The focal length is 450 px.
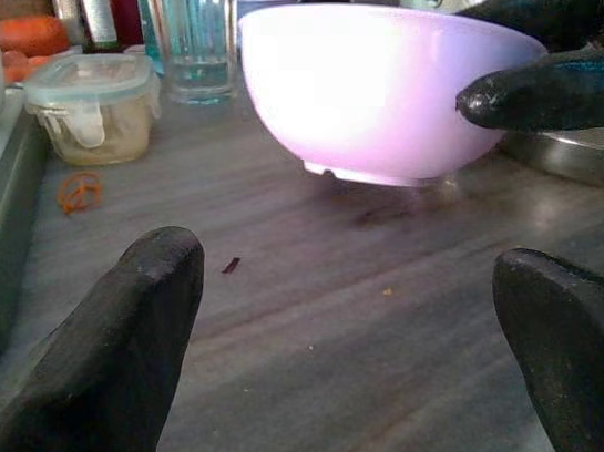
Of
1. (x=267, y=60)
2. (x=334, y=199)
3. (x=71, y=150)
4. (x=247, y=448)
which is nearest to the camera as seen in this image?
(x=247, y=448)

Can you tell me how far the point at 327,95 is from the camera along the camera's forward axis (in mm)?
168

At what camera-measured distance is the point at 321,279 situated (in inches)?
6.77

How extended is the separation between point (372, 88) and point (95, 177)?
165mm

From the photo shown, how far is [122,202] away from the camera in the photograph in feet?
0.74

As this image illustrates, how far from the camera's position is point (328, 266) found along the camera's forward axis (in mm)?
180

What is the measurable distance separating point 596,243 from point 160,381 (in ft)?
0.64

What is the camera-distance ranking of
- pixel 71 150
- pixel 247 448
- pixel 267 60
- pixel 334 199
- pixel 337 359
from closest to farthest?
1. pixel 247 448
2. pixel 337 359
3. pixel 267 60
4. pixel 334 199
5. pixel 71 150

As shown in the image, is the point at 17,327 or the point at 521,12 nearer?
the point at 17,327

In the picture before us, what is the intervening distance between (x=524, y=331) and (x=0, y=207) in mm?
190

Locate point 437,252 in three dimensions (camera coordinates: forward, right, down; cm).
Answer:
(18.8, 5.7, 1.1)

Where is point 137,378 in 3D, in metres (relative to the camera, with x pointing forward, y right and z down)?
(0.066, -0.024, 0.022)

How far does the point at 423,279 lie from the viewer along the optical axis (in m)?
0.17

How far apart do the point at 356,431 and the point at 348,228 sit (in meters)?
0.10

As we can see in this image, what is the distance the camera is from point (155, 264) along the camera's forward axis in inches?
3.11

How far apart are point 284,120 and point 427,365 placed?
10.9 cm

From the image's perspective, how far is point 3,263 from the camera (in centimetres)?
16.0

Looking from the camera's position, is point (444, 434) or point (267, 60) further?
point (267, 60)

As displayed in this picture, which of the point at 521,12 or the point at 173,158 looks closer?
the point at 521,12

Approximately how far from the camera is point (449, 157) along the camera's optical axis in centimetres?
17.6

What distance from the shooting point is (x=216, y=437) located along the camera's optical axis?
0.12 m

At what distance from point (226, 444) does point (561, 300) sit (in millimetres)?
87

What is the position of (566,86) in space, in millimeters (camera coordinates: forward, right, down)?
(142, 85, -45)
